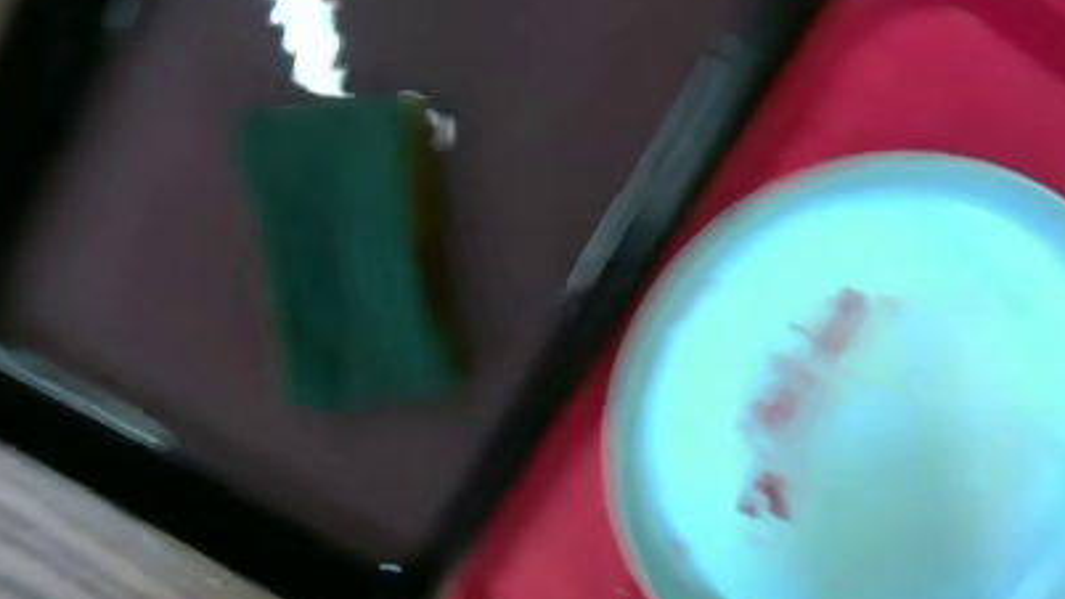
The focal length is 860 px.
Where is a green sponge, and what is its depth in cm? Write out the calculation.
Position in the image: (335, 157)
Edge pixels: (329, 103), (370, 405)
Size in the image = sqrt((370 - 329)**2 + (405 - 103)**2) = 305 px
Physical size ~ 9.1 cm
Depth = focal length * physical size / size in the image = 860 * 9.1 / 305 = 25.7 cm
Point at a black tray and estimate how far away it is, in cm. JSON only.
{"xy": [56, 412], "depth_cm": 28.8}
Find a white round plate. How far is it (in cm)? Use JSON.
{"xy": [894, 438], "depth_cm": 29.7}
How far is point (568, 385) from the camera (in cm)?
29.0
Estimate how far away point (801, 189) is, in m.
0.269
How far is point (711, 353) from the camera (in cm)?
29.1
